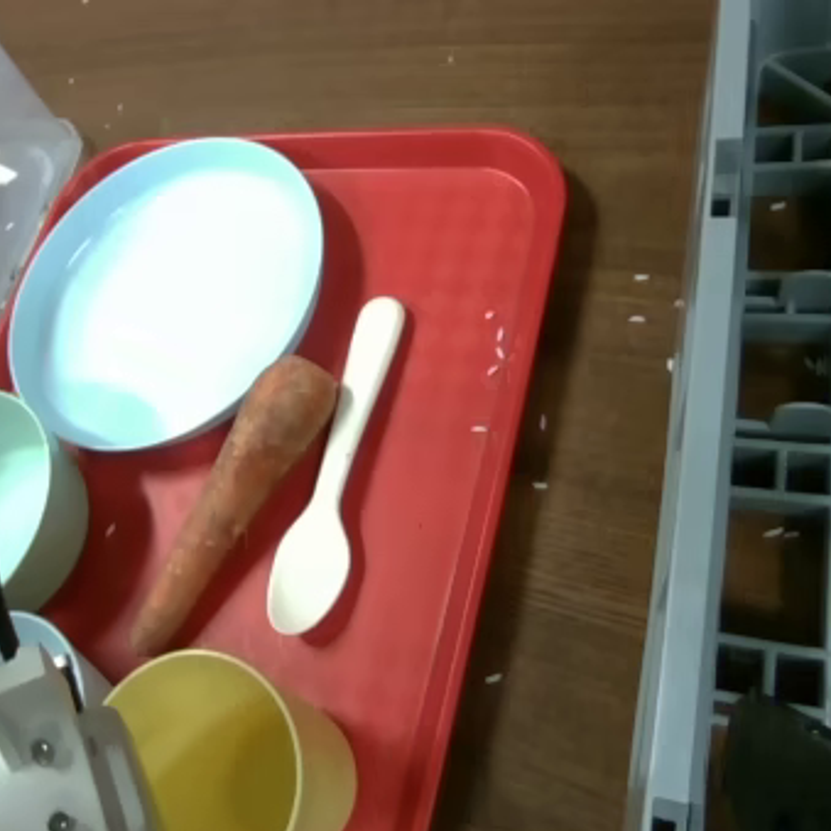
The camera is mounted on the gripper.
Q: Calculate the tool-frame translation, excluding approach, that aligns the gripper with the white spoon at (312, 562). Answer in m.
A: left 0.015 m and down 0.112 m
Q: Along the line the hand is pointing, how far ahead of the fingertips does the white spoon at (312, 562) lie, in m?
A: ~0.206 m
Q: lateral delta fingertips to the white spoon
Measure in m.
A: left 0.015 m
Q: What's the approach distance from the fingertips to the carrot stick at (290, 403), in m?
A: ~0.240 m
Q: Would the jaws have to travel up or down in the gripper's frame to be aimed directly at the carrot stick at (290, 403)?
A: down
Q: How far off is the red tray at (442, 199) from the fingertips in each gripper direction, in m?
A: right 0.045 m, up 0.016 m and forward 0.331 m
